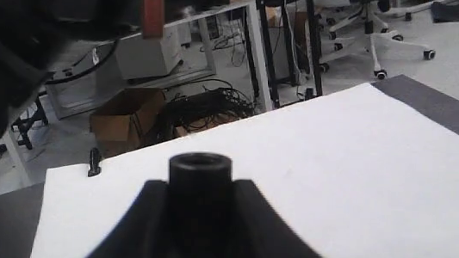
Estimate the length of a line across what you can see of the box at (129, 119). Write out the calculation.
Physical size ≈ 36.5 cm
Edge pixels: (94, 134), (162, 106)
Apparent size = √((162 − 94)² + (134 − 106)²) = 74 px
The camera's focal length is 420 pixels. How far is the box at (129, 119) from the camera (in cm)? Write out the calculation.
Distance from the camera = focal length × physical size / apparent size = 420 × 36.5 / 74 = 207.2 cm
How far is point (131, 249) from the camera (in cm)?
8.1
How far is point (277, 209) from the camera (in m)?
0.522
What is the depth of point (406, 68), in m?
2.332
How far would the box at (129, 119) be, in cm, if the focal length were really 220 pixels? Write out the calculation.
Distance from the camera = focal length × physical size / apparent size = 220 × 36.5 / 74 = 108.5 cm
